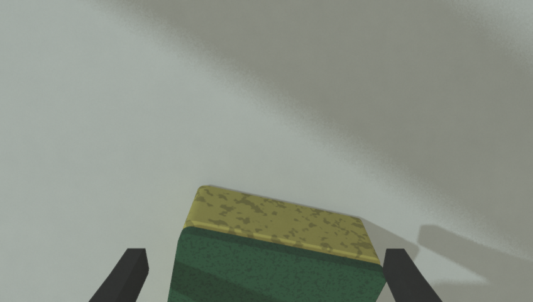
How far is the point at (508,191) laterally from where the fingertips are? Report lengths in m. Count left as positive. -0.10
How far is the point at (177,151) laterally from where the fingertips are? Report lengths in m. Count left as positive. 0.03
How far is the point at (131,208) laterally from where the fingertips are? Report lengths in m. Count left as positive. 0.06
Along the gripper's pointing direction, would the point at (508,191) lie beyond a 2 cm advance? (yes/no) yes
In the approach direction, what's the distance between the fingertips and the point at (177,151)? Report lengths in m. 0.03
